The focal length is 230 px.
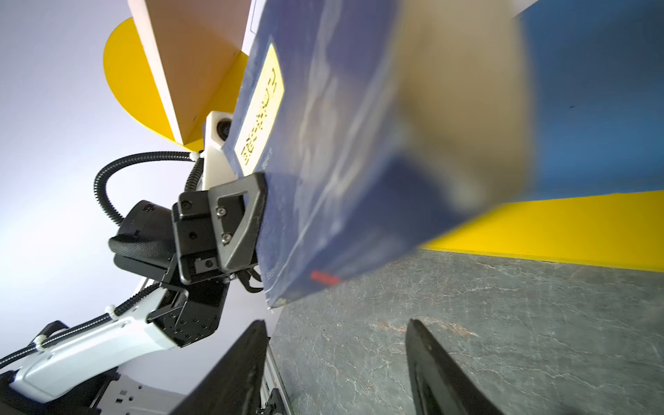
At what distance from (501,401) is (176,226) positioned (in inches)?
13.65

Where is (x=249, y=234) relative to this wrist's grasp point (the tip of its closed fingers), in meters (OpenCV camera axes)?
(-0.061, -0.027, 0.074)

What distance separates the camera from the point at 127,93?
0.337 m

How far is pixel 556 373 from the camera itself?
0.214 metres

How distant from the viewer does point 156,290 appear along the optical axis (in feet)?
0.945

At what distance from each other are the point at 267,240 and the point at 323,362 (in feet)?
1.429

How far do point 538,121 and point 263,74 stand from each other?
202 mm

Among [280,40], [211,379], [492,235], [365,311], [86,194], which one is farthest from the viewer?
[86,194]

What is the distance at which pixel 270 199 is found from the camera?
151 millimetres

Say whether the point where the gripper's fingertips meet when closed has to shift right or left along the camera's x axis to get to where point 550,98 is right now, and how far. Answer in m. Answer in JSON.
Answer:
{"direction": "right", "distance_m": 0.165}

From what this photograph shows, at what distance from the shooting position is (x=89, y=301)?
590 millimetres

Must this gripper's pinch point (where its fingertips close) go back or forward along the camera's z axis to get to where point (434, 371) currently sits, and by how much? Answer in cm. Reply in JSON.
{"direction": "back", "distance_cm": 2.6}

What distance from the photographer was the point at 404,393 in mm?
319

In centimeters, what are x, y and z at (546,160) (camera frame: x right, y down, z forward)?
(14.7, -2.6, 16.2)

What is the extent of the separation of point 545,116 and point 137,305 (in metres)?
0.450

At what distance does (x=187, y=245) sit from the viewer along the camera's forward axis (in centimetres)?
18.8

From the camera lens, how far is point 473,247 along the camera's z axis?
0.317m

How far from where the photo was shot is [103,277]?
0.603 metres

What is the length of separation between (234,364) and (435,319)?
332 millimetres

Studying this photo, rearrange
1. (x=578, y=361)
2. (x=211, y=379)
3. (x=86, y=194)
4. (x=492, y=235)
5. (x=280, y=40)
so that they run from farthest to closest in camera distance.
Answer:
(x=86, y=194) → (x=492, y=235) → (x=578, y=361) → (x=280, y=40) → (x=211, y=379)

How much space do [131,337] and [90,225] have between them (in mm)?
524

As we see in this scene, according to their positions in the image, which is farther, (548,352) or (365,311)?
(365,311)

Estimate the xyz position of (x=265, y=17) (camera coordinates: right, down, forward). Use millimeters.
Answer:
(-35, -85, 116)

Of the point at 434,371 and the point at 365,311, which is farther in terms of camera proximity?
the point at 365,311

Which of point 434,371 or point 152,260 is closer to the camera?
point 434,371

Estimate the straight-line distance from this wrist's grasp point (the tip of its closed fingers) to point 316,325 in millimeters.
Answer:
530

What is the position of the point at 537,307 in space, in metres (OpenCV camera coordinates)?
(0.213, 0.106, 0.245)
